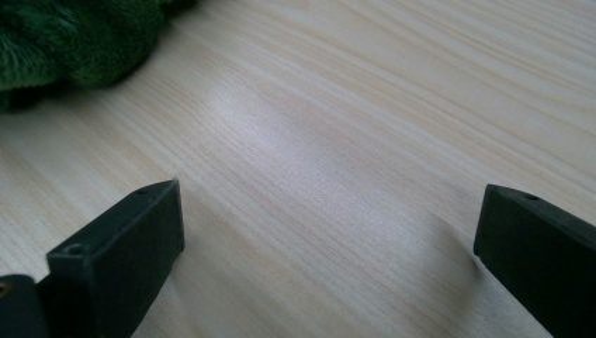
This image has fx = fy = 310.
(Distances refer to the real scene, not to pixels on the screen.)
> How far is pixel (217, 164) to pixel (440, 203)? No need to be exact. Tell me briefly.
About 82 mm, straight-line.
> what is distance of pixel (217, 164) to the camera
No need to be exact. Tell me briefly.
Depth: 113 mm.
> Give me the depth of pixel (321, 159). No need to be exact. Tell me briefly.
Roughly 115 mm from the viewpoint.
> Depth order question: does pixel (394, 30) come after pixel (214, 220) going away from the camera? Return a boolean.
true
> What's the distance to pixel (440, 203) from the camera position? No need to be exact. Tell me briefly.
Somewhere near 109 mm.
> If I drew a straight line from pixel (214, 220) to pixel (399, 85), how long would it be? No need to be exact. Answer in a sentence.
It comes to 95 mm.
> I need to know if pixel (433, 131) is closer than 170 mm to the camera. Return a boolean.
true
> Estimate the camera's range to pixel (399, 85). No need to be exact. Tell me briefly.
About 132 mm from the camera.
